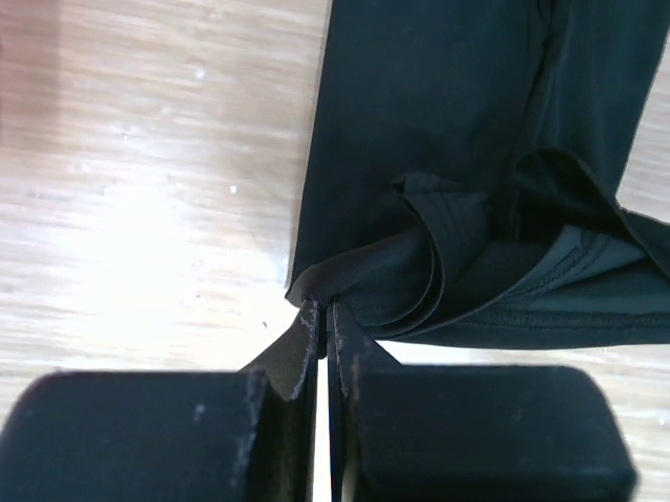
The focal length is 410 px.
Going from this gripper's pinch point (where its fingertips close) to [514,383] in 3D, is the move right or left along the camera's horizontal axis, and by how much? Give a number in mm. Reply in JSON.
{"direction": "right", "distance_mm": 18}

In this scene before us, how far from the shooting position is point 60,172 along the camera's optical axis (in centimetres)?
25.7

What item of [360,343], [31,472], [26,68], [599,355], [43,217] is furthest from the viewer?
[599,355]

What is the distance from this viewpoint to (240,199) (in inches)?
10.65

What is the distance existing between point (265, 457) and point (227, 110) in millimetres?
247

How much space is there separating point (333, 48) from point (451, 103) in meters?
0.08

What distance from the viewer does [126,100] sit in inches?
9.73

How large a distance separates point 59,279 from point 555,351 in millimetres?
373

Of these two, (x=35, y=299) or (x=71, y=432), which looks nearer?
(x=71, y=432)

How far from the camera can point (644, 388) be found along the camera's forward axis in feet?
1.13

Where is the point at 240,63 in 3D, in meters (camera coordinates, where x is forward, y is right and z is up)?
(0.246, -0.058, 0.114)

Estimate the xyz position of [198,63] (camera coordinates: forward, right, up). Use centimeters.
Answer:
(24.4, -8.2, 11.4)

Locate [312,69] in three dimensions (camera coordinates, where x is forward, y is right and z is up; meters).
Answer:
(0.250, -0.014, 0.112)

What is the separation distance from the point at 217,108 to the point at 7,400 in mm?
267

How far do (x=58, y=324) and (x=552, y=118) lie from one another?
0.36 meters

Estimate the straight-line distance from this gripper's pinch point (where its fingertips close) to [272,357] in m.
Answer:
0.06

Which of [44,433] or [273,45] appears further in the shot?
[273,45]

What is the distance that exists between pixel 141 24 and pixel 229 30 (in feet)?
0.17

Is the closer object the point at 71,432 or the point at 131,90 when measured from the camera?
the point at 71,432

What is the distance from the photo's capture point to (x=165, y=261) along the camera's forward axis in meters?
0.28

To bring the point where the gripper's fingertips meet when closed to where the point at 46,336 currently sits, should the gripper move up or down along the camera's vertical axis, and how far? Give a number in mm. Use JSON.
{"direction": "down", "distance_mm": 41}

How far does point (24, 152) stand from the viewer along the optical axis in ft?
0.82

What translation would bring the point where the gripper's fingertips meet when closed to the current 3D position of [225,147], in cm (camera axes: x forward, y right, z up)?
(11.0, -6.7, 8.5)

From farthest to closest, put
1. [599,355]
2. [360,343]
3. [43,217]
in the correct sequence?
[599,355] → [43,217] → [360,343]

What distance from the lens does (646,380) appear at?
1.123ft

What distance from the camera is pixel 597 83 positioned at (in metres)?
0.26

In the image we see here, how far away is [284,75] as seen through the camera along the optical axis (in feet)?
0.82
